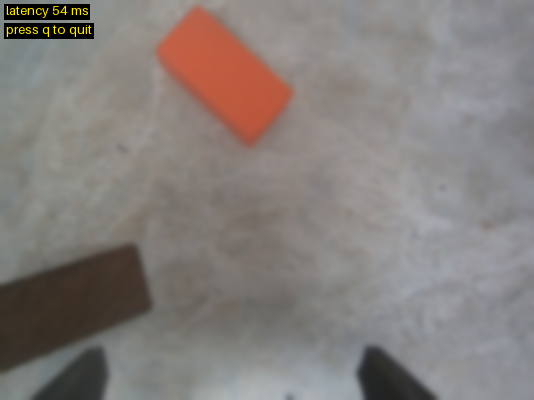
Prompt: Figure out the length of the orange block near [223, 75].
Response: 6.1 cm.

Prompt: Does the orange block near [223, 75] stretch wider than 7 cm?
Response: No.

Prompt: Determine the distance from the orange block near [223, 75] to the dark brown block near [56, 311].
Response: 11.7 cm.

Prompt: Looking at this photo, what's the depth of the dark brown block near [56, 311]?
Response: 12.1 cm.

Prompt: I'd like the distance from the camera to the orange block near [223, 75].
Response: 13.6 cm.

